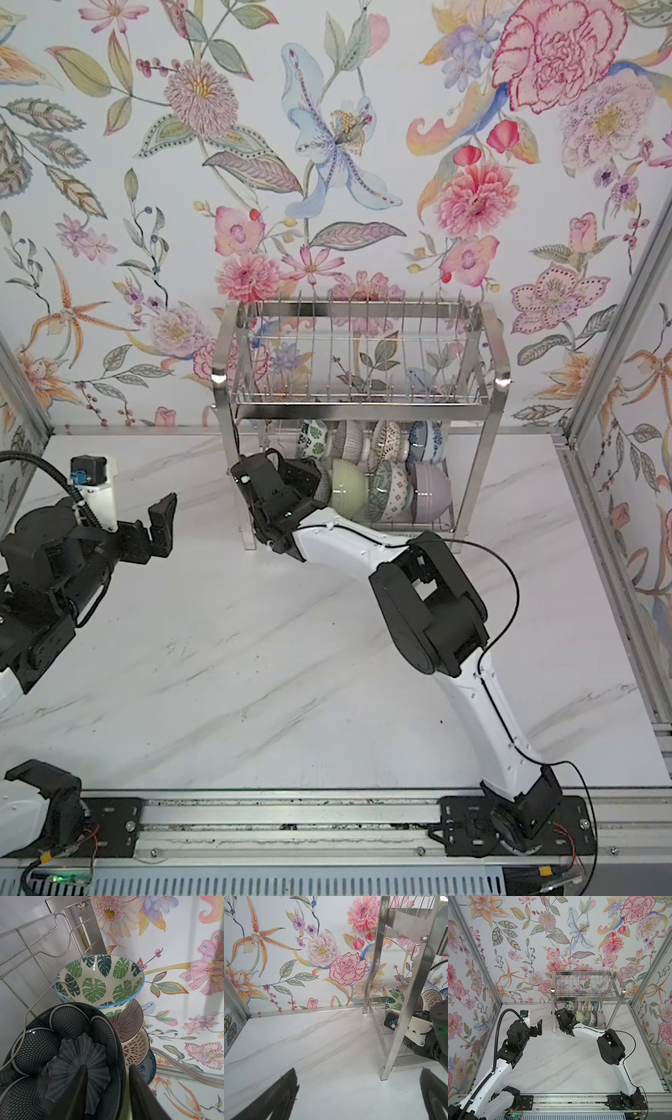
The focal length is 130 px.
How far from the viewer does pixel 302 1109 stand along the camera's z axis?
32.9cm

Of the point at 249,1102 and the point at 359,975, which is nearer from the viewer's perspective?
the point at 249,1102

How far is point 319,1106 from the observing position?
12.95 inches

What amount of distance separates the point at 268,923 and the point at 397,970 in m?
0.507

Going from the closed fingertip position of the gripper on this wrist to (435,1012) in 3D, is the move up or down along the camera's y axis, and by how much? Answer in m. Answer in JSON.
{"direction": "up", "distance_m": 0.042}

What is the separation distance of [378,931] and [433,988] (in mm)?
532

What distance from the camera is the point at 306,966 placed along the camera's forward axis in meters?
0.512

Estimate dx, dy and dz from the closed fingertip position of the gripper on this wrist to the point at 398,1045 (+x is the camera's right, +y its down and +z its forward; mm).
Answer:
(116, 24, 152)

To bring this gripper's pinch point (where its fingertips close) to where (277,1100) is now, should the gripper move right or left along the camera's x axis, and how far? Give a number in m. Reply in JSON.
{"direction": "left", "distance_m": 0.050}

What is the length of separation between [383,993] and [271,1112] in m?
0.606

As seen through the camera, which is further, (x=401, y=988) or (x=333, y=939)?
(x=401, y=988)

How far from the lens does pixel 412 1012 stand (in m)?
0.191

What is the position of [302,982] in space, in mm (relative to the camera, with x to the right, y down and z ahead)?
(-132, -100, 551)

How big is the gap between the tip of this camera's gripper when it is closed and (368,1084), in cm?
30.5

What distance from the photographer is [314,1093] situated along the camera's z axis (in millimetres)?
352

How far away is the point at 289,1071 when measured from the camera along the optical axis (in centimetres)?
10.0

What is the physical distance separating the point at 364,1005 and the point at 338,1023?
0.437 feet

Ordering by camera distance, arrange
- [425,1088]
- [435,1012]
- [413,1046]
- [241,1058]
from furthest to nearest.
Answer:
1. [241,1058]
2. [413,1046]
3. [435,1012]
4. [425,1088]

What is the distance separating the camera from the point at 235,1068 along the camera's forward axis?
429mm

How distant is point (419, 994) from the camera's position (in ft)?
0.552

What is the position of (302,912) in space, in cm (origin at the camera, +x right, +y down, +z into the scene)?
(-10.0, -27.7, 40.9)

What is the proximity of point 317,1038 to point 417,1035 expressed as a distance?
0.334 metres

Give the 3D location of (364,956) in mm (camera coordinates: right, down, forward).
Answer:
(121, -197, 496)

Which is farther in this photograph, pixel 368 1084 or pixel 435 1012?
pixel 368 1084

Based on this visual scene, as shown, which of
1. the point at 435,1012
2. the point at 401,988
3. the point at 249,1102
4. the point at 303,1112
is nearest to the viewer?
the point at 435,1012

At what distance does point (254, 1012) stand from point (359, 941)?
1.732ft

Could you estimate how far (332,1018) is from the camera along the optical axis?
1.779 ft
